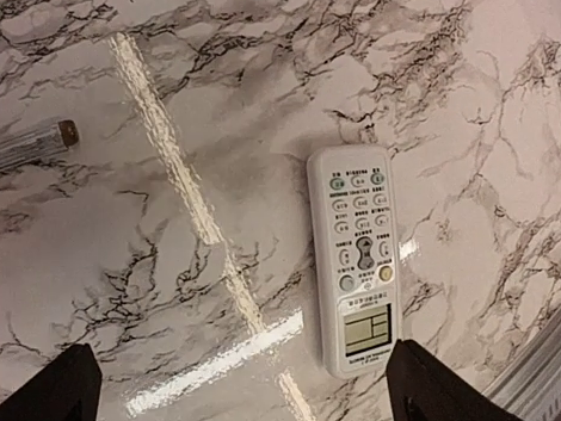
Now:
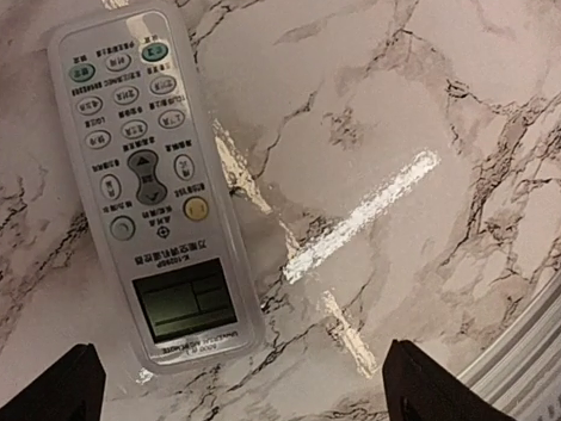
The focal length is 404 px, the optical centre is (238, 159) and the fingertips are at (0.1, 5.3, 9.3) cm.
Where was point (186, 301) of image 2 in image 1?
[366, 329]
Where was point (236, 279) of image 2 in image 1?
[396, 317]
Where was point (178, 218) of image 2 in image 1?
[376, 279]
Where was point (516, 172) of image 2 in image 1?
[523, 263]
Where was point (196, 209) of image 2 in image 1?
[387, 273]
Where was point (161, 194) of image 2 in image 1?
[372, 264]
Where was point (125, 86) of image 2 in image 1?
[361, 197]
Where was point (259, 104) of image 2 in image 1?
[406, 213]
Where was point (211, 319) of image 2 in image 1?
[378, 341]
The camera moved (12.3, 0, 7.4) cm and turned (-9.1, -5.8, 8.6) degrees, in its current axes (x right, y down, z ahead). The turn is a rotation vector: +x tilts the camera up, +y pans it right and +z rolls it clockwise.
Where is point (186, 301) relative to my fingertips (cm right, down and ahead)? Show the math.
Same point in image 1: (366, 329)
Lens distortion: too large to triangulate
Estimated depth ~ 13.3 cm
Right of the camera ~ -1.8 cm
Down from the camera ~ 4.9 cm
Offset = (right, down, depth) - fingertips = (-1.8, 4.9, 13.3) - (0.1, 5.3, 9.3) = (-1.9, -0.4, 4.0) cm
Between the fingers? no
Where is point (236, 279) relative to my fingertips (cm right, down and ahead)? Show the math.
Same point in image 1: (396, 317)
Lens distortion: too large to triangulate
Estimated depth ~ 13.5 cm
Right of the camera = (x - centre x) * depth / focal length = (236 - 238) * 13.5 / 404 = -0.1 cm
Down from the camera = (y - centre y) * depth / focal length = (279 - 159) * 13.5 / 404 = 4.0 cm
Offset = (right, down, depth) - fingertips = (-0.1, 4.0, 13.5) - (0.1, 5.3, 9.3) = (-0.2, -1.3, 4.2) cm
Between the fingers? no
